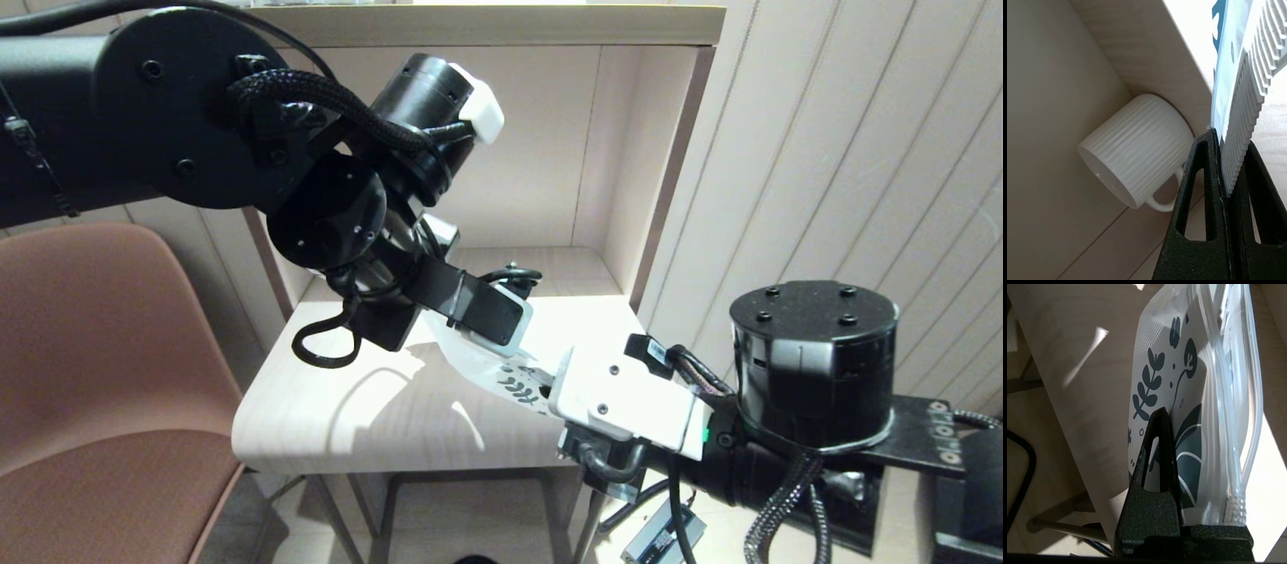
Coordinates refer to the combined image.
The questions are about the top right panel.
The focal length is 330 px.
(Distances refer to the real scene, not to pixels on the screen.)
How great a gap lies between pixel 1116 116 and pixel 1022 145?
0.10m

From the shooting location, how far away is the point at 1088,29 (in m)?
0.38

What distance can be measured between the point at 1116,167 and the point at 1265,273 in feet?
0.82

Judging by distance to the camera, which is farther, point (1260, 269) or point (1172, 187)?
point (1172, 187)

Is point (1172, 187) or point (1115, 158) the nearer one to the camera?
point (1115, 158)

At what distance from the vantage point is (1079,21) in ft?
1.24

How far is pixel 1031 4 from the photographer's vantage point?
354mm

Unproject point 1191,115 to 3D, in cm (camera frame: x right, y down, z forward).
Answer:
(4.6, -2.5, 33.2)

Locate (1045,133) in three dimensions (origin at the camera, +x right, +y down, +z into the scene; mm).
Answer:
(-105, -7, 368)

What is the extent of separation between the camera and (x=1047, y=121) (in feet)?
1.21

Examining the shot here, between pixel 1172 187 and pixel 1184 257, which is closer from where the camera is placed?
pixel 1184 257

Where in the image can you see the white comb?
[1254,74]

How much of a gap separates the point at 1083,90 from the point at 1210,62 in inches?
6.81

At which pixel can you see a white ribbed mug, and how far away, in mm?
(1137, 150), 327 mm

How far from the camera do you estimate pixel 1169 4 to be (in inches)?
10.00

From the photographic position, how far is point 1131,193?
1.049ft

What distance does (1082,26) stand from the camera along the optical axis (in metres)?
0.38

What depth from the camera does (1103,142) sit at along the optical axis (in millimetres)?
330

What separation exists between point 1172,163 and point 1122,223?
114mm

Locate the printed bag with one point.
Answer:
(1222, 51)
